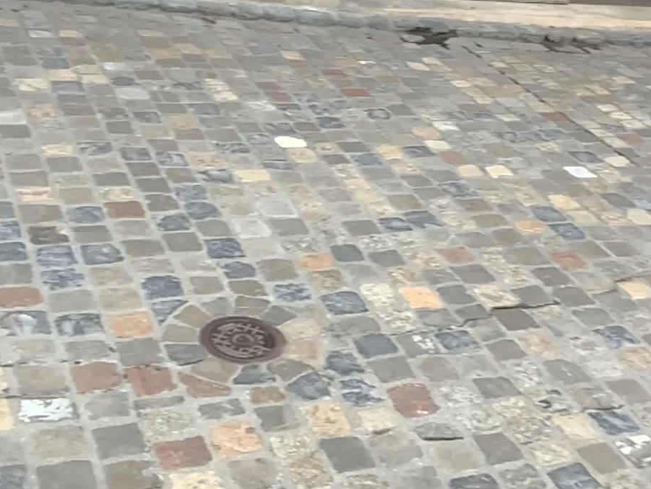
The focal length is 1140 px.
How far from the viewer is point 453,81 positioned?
4.39m

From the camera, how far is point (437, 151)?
12.2 feet

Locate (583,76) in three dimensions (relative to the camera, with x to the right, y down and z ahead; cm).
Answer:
(108, -70, 472)

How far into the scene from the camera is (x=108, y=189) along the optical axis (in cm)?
314

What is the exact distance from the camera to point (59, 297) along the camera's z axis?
2.62m

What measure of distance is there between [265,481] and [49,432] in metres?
0.41

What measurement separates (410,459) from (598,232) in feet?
4.26

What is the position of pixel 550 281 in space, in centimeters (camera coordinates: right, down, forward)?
(59, 10, 299)

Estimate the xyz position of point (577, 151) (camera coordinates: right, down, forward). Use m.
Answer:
(0.87, -0.32, 3.89)

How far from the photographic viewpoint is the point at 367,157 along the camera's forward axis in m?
3.60

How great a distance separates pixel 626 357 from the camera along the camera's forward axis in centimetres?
268

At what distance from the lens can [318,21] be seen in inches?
188

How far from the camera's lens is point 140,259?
2824mm

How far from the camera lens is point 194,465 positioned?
2168 mm
